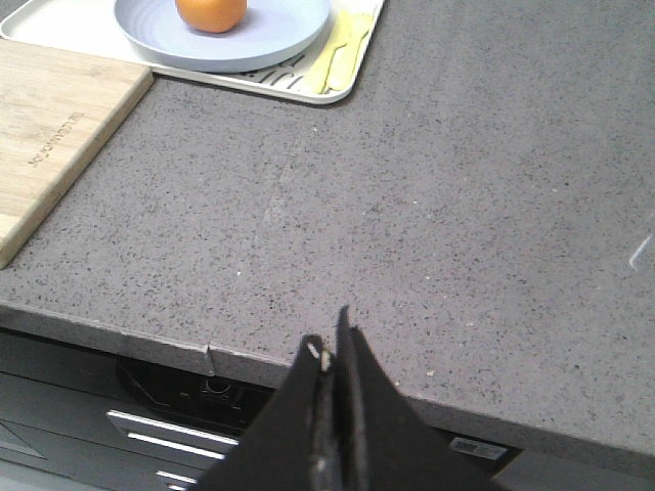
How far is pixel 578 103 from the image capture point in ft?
1.635

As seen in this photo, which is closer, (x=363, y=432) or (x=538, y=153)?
(x=363, y=432)

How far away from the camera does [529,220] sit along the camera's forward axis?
1.306 ft

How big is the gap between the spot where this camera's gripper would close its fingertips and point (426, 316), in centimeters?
23.3

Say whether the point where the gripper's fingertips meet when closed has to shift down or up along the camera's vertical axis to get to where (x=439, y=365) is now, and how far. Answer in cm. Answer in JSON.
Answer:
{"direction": "down", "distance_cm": 5.1}

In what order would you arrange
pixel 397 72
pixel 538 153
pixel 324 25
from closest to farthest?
pixel 538 153, pixel 397 72, pixel 324 25

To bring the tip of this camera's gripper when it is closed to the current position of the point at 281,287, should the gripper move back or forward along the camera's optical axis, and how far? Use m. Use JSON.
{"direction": "forward", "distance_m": 0.233}

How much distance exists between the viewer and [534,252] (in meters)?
0.378

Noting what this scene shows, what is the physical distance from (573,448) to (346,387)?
0.274m

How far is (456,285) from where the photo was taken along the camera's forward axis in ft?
1.167

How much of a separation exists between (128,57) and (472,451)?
0.476 metres

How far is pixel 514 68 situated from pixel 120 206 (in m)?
0.414

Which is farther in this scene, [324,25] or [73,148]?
[324,25]

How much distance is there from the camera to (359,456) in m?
0.069

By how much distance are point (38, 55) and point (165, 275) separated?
11.74 inches

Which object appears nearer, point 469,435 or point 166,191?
point 469,435

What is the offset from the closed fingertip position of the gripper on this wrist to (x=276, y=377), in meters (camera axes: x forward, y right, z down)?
(0.206, -0.033, 0.060)

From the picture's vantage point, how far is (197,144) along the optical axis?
1.440 feet

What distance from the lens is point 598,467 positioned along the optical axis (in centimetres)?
31.3

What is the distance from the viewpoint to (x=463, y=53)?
547mm

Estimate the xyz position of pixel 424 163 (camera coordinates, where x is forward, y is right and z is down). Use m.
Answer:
(0.435, 0.086, -0.061)

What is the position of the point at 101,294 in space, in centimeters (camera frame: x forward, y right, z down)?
(34.3, -15.1, 4.1)

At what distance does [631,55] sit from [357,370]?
612 millimetres

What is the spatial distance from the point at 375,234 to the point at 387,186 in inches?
2.10

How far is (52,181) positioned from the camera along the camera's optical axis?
394 mm

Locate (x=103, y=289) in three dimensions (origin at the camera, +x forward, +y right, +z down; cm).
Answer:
(34.6, -15.0, 3.8)

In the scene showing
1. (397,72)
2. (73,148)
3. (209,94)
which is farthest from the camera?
(397,72)
